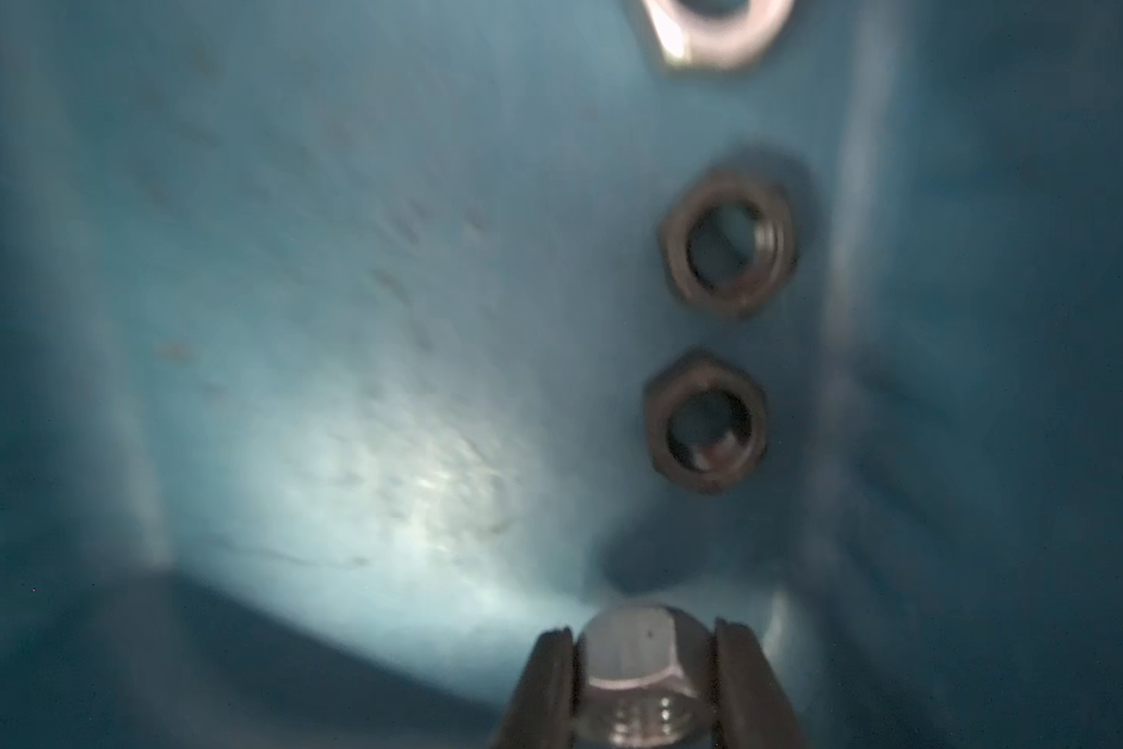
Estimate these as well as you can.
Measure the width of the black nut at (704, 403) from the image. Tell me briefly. The width of the black nut at (704, 403) is 22 millimeters.
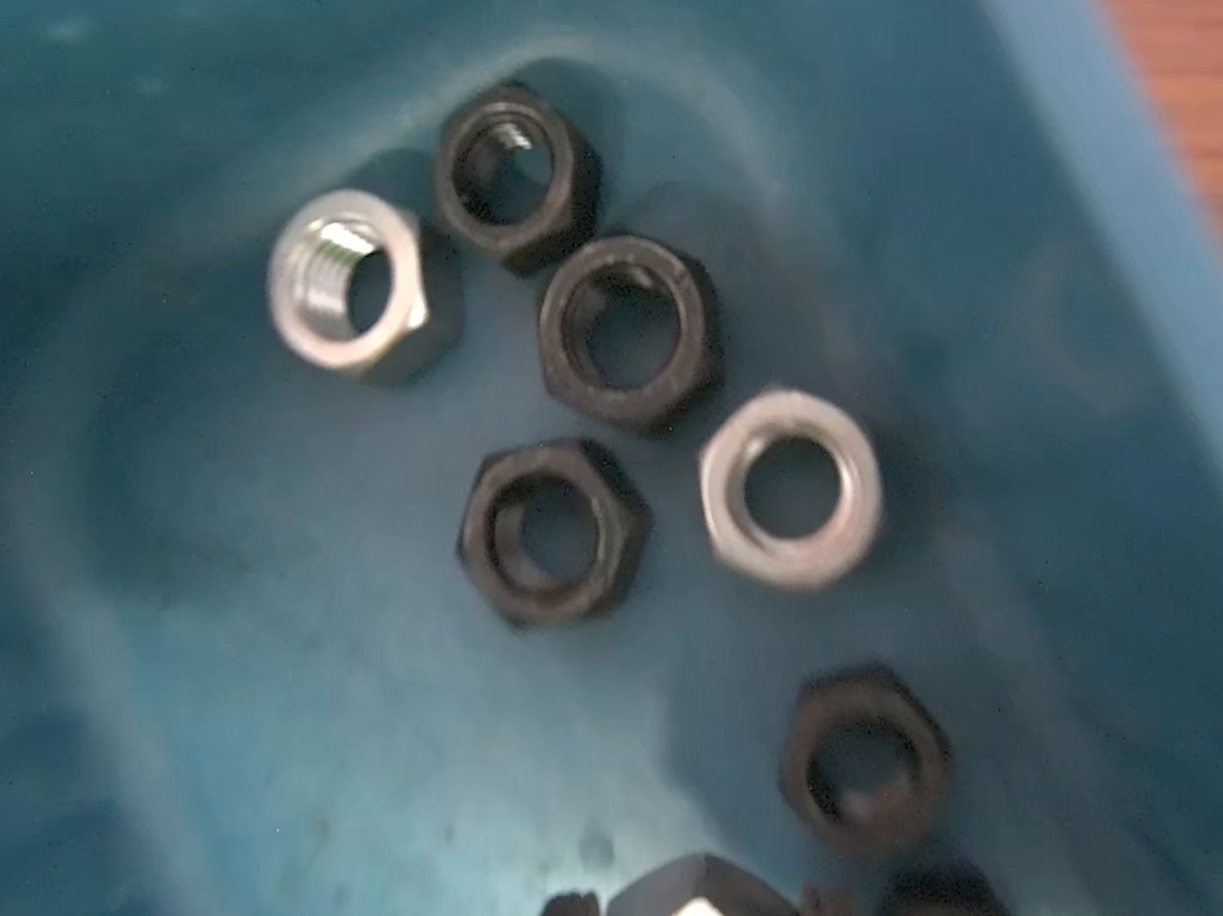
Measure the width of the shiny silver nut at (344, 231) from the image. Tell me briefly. The width of the shiny silver nut at (344, 231) is 29 millimeters.
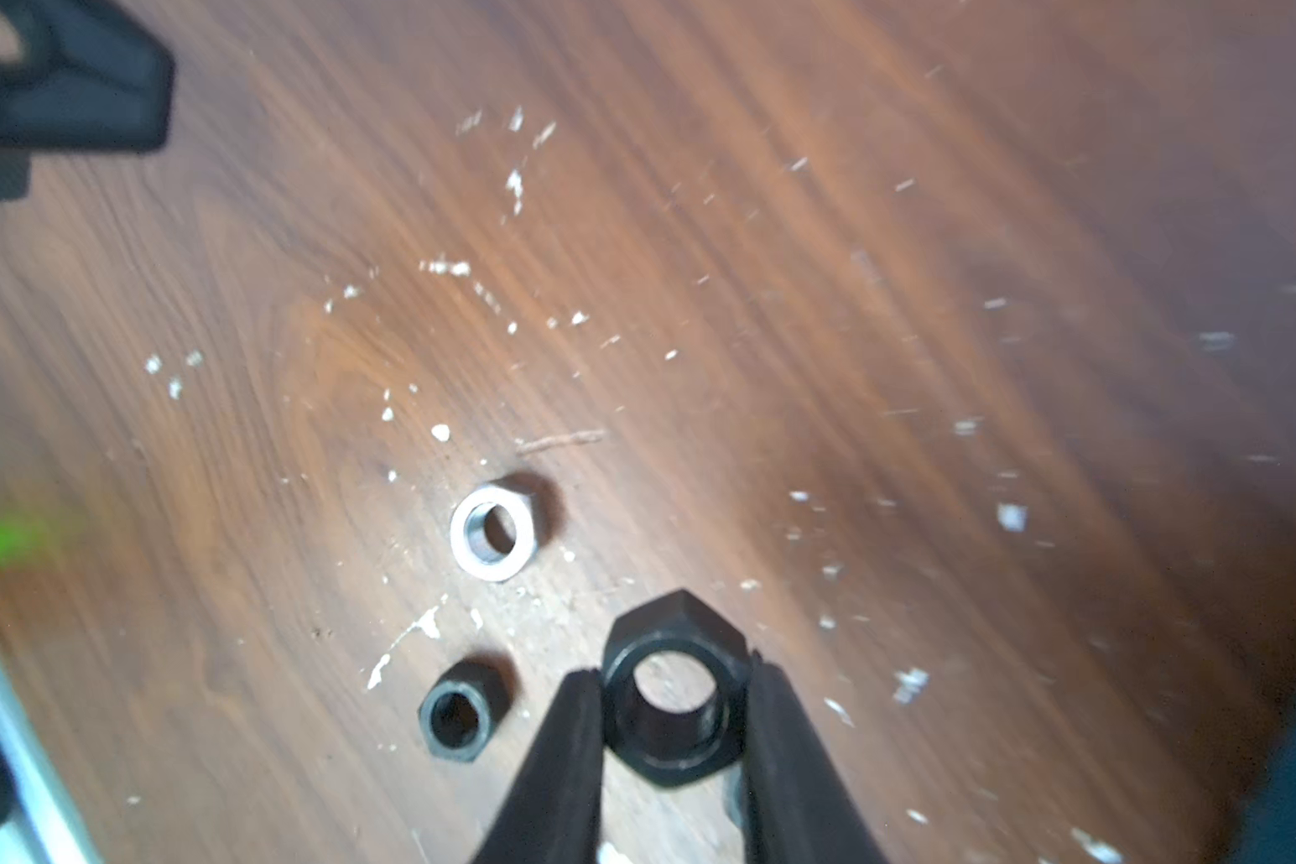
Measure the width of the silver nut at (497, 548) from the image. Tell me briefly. The width of the silver nut at (497, 548) is 29 millimeters.
